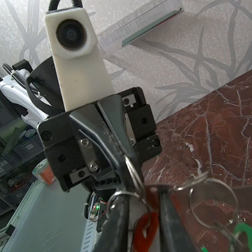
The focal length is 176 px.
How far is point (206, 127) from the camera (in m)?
0.571
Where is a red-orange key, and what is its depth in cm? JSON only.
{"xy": [145, 230], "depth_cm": 8.6}
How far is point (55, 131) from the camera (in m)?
0.144
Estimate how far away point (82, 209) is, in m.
0.572
